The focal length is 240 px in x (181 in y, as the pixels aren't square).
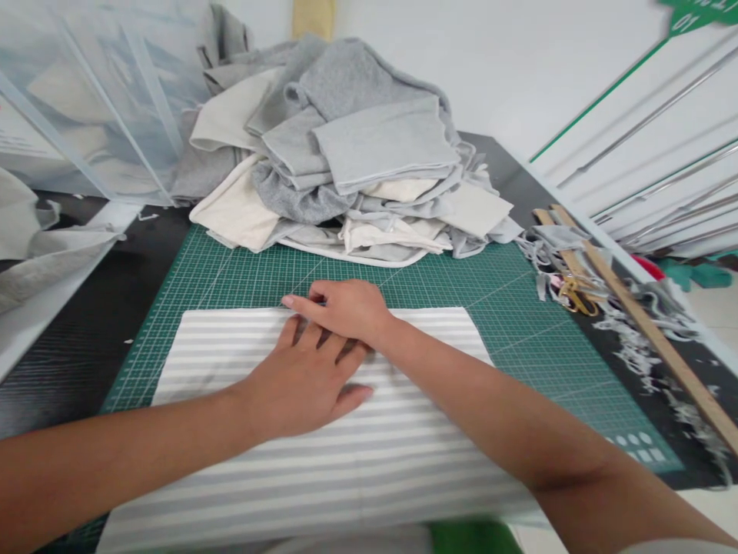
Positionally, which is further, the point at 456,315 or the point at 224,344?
the point at 456,315

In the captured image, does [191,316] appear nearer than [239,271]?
Yes

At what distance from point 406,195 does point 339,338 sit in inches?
10.64

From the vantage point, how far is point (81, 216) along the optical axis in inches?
11.81

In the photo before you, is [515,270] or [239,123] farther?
[515,270]

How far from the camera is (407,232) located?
39.6 centimetres

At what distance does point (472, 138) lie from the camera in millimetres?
969

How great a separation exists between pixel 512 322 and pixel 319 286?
310 mm

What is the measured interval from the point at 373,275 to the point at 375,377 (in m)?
0.183

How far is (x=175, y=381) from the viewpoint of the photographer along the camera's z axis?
210mm

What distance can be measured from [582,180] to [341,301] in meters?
1.523

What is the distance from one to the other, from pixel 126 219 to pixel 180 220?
70 mm

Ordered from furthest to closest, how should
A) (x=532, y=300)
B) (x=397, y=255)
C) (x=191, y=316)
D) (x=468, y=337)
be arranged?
1. (x=532, y=300)
2. (x=397, y=255)
3. (x=468, y=337)
4. (x=191, y=316)

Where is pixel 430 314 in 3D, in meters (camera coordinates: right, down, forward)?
(0.085, 0.072, 0.357)

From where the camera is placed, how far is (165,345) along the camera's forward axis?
22.9 cm

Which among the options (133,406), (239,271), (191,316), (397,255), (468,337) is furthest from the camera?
(397,255)

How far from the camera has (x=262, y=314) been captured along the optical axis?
278 mm

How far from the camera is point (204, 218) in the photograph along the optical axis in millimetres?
309

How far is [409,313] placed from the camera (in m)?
0.347

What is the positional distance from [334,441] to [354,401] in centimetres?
4.6

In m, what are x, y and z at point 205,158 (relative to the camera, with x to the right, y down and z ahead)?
(-0.234, -0.225, 0.305)

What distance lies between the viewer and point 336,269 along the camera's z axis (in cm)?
35.9

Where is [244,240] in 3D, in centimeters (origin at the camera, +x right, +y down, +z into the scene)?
(-17.4, -6.8, 30.7)
